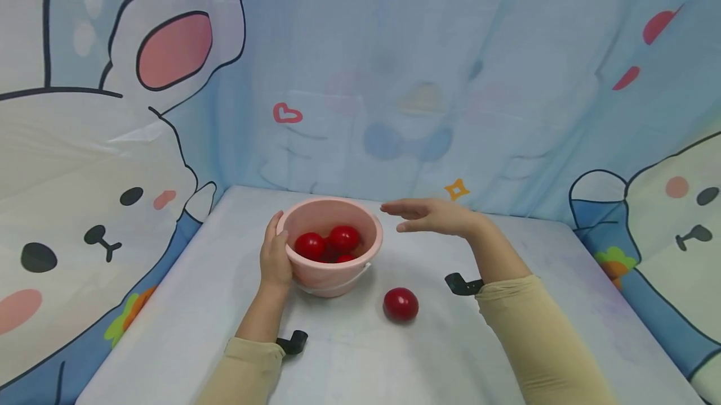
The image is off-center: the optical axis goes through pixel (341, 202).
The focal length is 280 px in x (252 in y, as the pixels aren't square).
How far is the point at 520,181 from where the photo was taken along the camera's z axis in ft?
2.342

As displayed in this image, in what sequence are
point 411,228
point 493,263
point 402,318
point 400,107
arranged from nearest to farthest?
point 493,263
point 411,228
point 402,318
point 400,107

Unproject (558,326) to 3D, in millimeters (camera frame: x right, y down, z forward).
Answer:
(249, 158, 318)

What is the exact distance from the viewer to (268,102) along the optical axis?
0.620 metres

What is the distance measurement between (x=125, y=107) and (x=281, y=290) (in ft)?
1.257

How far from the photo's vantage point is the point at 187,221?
63.4 cm

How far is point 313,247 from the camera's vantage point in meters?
0.590

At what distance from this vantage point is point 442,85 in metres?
0.555

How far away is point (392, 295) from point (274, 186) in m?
0.488

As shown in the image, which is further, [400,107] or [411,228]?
[400,107]

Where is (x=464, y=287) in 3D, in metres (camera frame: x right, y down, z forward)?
(0.196, 0.150, 0.441)

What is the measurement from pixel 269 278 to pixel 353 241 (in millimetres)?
191

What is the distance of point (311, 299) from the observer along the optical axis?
0.567 metres

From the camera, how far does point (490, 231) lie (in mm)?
404

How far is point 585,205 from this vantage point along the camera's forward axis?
0.782m

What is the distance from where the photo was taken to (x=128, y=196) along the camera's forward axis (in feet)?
1.476

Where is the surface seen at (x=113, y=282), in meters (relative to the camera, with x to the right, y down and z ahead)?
(-0.360, 0.140, 0.438)

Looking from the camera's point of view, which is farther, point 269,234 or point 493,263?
point 269,234

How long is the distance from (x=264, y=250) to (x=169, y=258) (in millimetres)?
261

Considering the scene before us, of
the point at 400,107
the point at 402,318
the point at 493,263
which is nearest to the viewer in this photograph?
the point at 493,263

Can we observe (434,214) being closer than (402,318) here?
Yes

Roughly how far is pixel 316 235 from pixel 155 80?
0.412 m

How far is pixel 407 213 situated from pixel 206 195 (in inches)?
19.54
